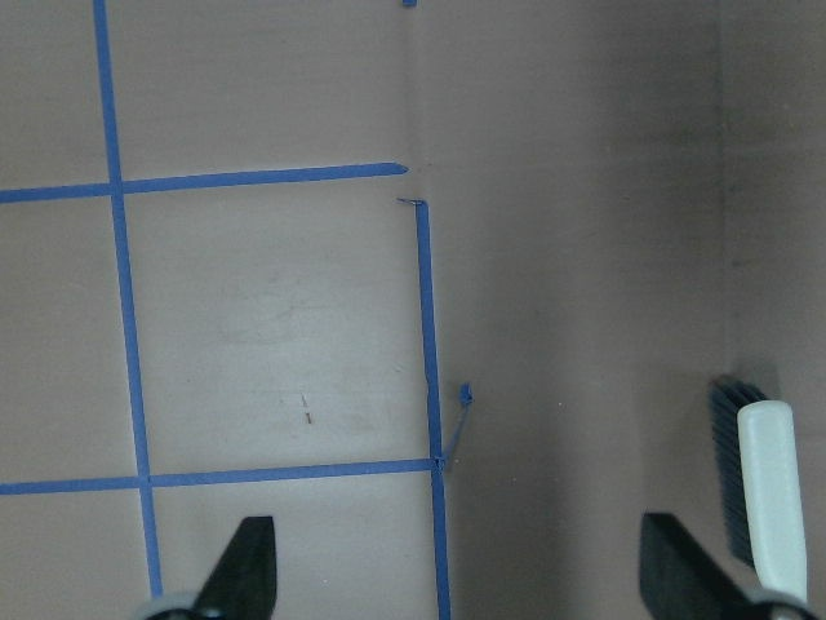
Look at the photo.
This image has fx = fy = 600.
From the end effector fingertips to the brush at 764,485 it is thirty-seven centimetres.
